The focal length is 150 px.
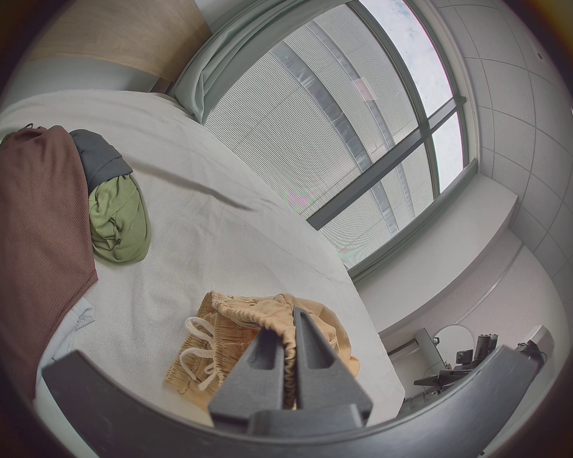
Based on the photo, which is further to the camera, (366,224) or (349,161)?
(366,224)

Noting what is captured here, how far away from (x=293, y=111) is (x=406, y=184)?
1423 mm

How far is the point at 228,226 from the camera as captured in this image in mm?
405

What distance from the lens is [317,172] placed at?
128.4cm

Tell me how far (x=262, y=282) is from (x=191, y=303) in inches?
7.43

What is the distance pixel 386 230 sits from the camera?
68.54 inches

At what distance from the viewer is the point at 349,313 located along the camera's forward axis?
0.678 m

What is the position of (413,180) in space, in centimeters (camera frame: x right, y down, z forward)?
(146.1, -55.7, 141.5)

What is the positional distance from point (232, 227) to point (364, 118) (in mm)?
1395

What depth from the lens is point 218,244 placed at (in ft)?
1.084

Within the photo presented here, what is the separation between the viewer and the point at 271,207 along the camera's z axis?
0.827m

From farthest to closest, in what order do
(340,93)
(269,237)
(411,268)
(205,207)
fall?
1. (411,268)
2. (340,93)
3. (269,237)
4. (205,207)

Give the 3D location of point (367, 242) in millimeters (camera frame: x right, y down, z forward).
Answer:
(1014, 160, 1787)

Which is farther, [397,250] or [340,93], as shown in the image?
[397,250]

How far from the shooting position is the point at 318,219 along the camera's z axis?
149.0 cm

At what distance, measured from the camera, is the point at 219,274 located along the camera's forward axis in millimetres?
281

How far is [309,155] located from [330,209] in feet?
1.801

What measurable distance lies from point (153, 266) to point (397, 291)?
7.186ft

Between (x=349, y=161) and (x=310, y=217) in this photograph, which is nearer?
(x=349, y=161)

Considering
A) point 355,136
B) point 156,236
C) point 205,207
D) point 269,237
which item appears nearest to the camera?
point 156,236

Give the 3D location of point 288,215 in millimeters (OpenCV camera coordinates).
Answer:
(12, -92, 992)

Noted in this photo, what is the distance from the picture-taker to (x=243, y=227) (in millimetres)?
461

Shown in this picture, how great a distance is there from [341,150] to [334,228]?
761mm
